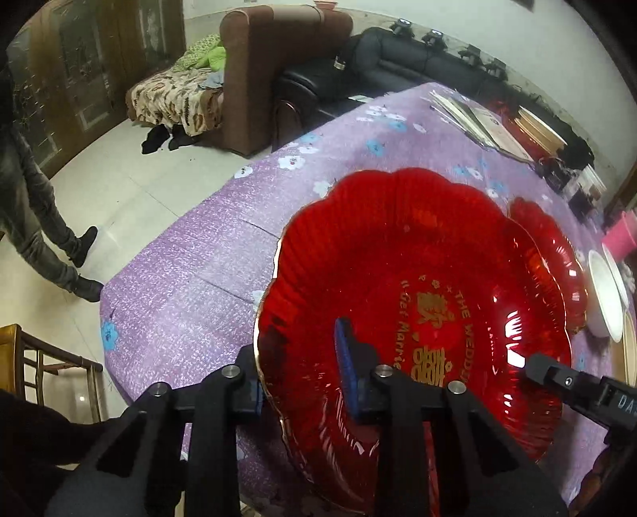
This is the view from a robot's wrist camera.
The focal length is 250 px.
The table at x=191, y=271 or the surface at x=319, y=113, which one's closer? the table at x=191, y=271
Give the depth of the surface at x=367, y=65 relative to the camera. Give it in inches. about 44 inches
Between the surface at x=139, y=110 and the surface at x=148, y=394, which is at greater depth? the surface at x=139, y=110
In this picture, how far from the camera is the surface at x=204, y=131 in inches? about 51 inches
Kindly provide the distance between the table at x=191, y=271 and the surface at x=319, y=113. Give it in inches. about 47 inches
